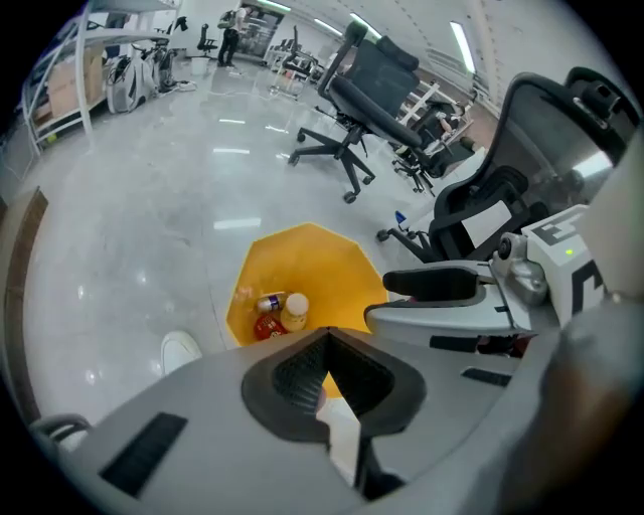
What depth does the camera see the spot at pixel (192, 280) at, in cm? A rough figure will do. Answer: Somewhere near 34 centimetres.
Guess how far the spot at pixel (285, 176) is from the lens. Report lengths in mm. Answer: It's about 703 millimetres away.
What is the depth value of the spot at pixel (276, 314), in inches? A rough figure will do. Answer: 15 inches, roughly.
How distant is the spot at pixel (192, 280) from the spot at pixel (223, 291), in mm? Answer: Just about 95 millimetres.
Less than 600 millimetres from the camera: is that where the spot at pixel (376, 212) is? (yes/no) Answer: No.
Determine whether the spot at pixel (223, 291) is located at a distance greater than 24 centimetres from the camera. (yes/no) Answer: Yes.
